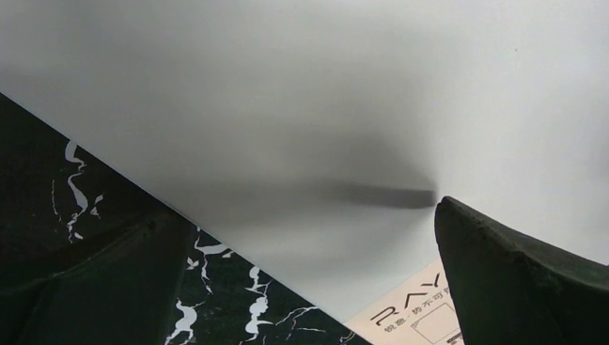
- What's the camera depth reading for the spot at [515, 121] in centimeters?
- Around 14.4 cm.
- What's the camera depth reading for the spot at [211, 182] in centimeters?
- Around 13.4 cm.
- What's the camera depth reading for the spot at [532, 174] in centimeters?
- Around 16.1 cm.
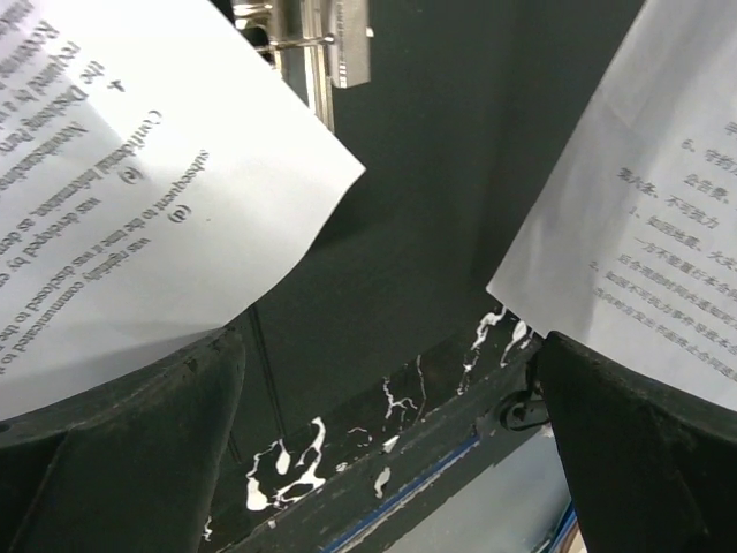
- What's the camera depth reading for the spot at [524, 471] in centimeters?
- Around 47.0 cm.
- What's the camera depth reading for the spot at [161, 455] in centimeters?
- Around 10.2 cm.
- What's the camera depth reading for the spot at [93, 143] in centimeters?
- Around 10.8 cm.
